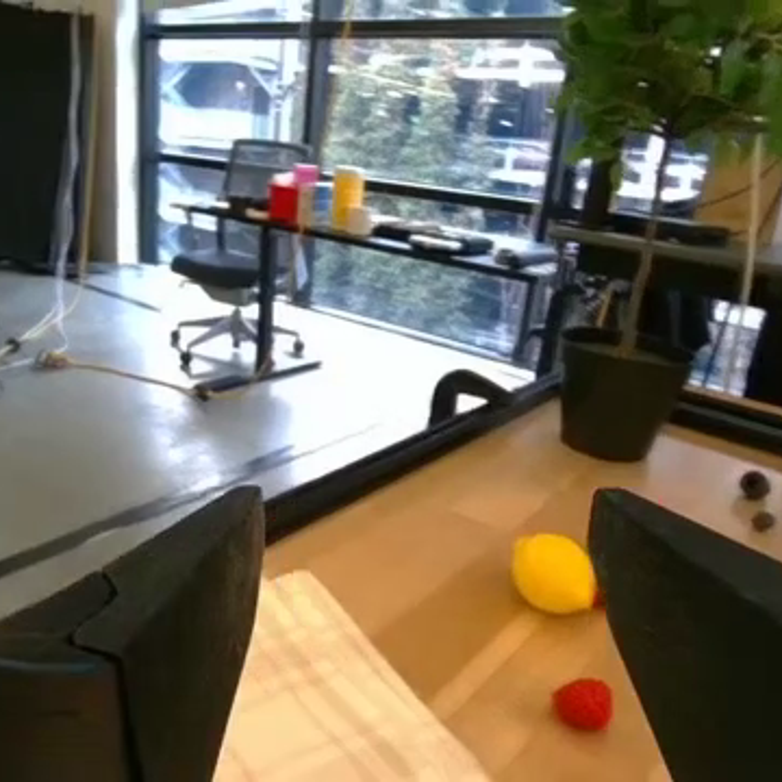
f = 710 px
Before approaching the cloth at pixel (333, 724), how far must I move horizontally and vertically to be lined up? Reply in plain English.
Answer: Approximately 1.8 centimetres to the left and 17.5 centimetres down.
Which way is the lemon, left or right of the gripper jaws? Reply in plain English.
Answer: Right, judging by the image.
To center the gripper's aim on the lemon, which vertical direction in the camera picture? Reply in plain English.
Answer: Down, in the image.
